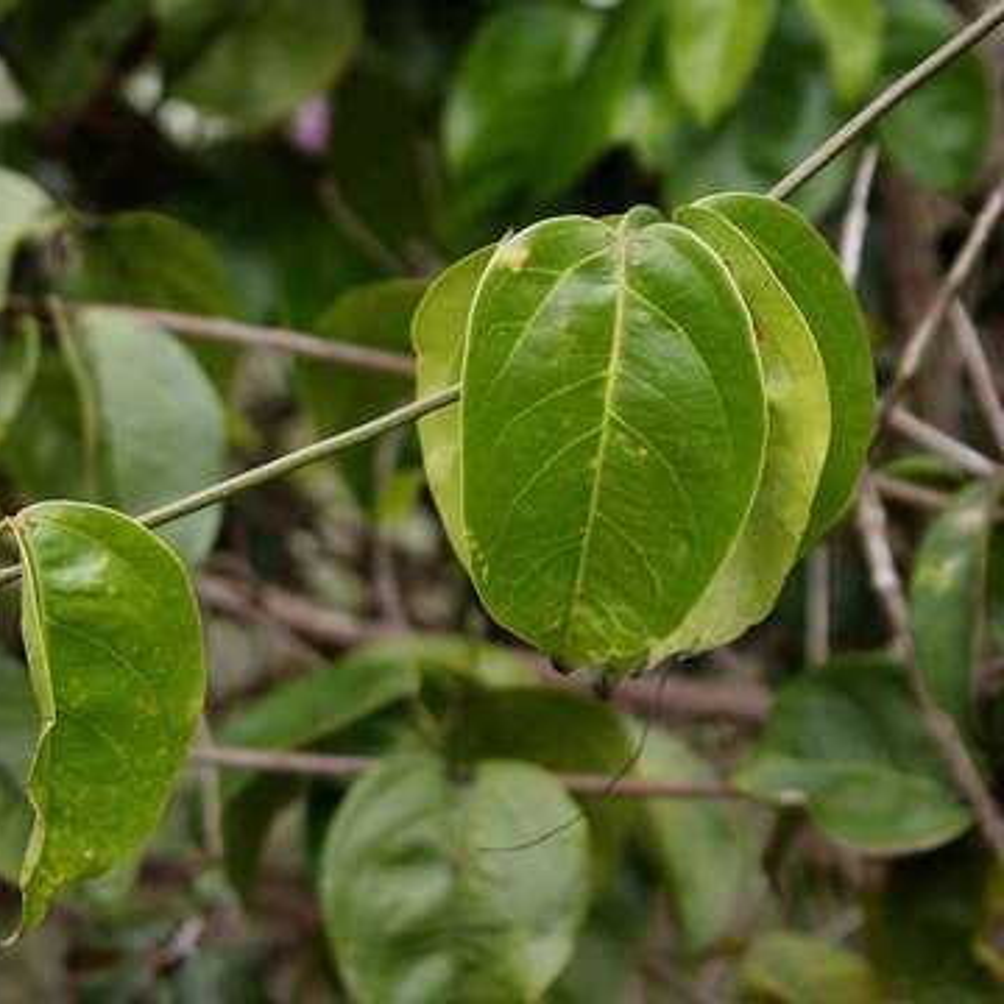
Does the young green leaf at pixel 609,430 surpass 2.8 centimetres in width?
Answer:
yes
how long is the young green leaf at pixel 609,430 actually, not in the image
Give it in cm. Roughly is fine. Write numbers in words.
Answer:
eight centimetres
